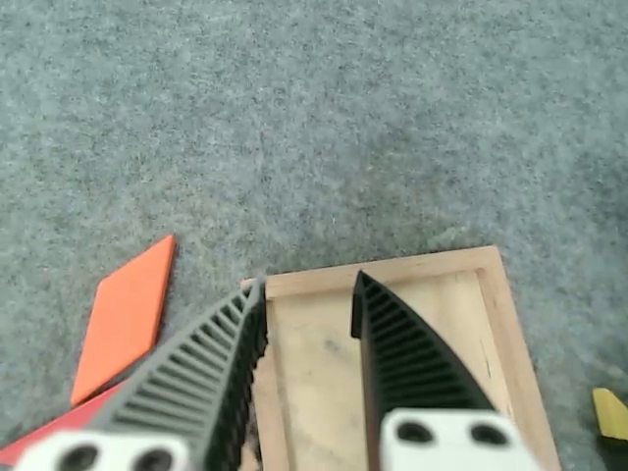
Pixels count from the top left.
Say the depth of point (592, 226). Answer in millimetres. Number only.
203
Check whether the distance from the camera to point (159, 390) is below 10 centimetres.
yes
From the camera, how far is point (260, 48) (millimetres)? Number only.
218
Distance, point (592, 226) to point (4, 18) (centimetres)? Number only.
29.4
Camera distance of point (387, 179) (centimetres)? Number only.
20.3
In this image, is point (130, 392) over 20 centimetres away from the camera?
no
